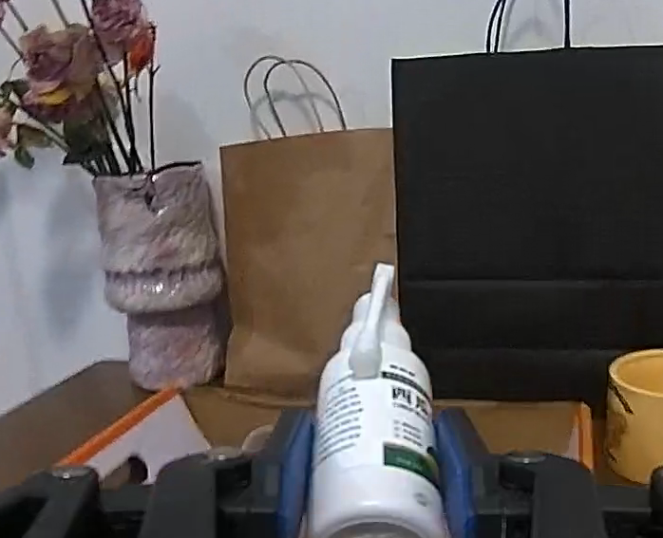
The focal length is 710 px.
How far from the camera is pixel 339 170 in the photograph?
696mm

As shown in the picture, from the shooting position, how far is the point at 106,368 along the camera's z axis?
0.855 meters

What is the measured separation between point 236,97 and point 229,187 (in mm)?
105

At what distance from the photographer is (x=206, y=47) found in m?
0.781

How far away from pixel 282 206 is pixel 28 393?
56.3cm

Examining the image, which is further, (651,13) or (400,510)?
(651,13)

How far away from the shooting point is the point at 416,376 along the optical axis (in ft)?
0.494

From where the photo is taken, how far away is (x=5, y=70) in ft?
2.916

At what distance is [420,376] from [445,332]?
49.3 centimetres

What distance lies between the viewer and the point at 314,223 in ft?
2.334

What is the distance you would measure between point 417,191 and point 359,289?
4.88 inches

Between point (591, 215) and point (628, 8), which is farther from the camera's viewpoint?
point (628, 8)

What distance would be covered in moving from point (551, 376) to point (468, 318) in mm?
92

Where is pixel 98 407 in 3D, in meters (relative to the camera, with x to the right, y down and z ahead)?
(-0.256, 0.151, 0.735)

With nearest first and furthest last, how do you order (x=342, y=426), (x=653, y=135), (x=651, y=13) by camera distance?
(x=342, y=426)
(x=653, y=135)
(x=651, y=13)

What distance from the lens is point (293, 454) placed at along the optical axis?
0.117 m

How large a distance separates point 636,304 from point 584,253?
2.52 inches

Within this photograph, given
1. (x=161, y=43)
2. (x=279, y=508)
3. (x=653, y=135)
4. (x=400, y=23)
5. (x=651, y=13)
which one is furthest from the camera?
(x=161, y=43)

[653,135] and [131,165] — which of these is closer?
[653,135]

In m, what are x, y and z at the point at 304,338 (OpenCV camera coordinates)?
(-0.028, 0.072, 0.729)

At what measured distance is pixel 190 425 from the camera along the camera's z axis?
0.572 m

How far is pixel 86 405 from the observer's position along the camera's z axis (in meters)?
0.738

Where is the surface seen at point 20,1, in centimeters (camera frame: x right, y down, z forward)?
(-43.0, -36.2, 85.3)
